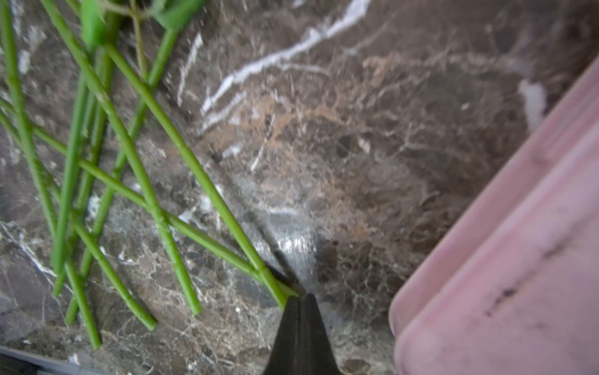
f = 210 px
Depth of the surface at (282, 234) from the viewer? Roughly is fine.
Around 12 cm.
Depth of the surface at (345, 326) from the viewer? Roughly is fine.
Around 12 cm.
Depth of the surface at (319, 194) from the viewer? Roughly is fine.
Around 11 cm.
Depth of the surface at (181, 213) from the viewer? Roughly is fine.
Around 14 cm.
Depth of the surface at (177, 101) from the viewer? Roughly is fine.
Around 12 cm.
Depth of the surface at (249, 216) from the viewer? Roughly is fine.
Around 12 cm.
